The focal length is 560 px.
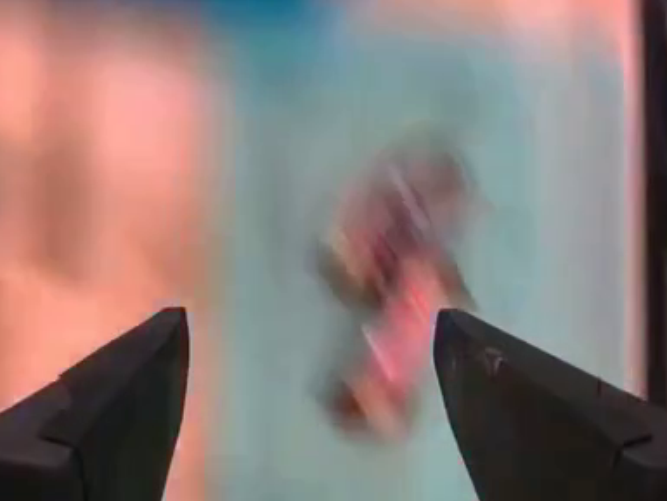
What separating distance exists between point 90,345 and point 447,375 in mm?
216

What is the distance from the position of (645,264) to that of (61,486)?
0.38m

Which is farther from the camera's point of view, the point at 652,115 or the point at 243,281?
the point at 652,115

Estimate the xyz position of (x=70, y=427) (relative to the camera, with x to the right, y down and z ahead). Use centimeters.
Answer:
(-2.9, 2.0, 5.9)

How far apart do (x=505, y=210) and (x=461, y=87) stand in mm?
74

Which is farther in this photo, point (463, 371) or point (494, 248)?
point (494, 248)

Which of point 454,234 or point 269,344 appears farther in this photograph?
point 454,234

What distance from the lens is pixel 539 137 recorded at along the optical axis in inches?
13.38

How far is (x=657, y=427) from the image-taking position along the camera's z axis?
68 mm

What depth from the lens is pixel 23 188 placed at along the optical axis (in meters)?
0.26

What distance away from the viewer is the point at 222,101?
0.938 feet

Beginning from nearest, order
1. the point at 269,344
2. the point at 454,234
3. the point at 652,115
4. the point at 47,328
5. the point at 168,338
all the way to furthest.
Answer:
the point at 168,338, the point at 47,328, the point at 269,344, the point at 454,234, the point at 652,115

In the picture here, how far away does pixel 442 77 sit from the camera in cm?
32.2

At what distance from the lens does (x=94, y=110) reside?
0.27 meters

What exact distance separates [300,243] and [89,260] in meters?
0.11

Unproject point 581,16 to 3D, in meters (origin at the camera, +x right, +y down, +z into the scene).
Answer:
(0.146, -0.139, 0.348)

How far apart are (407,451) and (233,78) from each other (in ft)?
0.72

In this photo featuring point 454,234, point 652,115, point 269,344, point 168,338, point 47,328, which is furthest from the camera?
point 652,115

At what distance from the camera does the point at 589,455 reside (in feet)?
0.22

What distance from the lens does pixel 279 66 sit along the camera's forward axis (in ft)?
0.97

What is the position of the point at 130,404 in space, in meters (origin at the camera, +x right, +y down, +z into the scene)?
(-0.026, 0.020, 0.070)

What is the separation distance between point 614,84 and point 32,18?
33.0 centimetres

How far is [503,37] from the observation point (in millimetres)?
333
